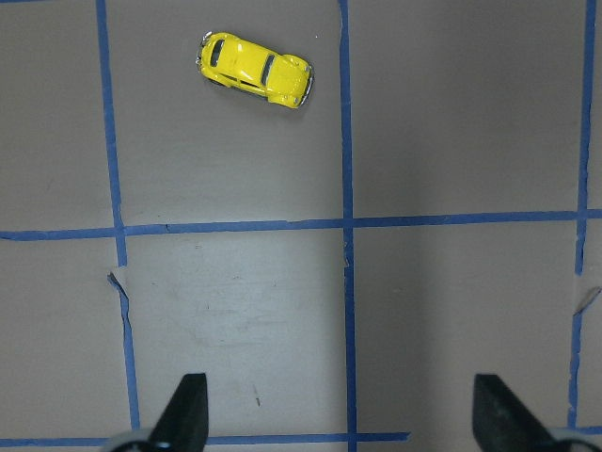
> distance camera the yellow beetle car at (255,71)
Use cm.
About 41.4 cm from the camera.
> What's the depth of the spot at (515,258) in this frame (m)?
Approximately 0.460 m.
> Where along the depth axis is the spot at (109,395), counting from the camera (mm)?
487 mm from the camera.
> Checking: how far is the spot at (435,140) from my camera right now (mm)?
It's 447 mm away.
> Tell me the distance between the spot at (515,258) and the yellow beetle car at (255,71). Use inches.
My estimate is 12.9 in.
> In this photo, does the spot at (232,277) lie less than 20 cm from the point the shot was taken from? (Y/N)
N
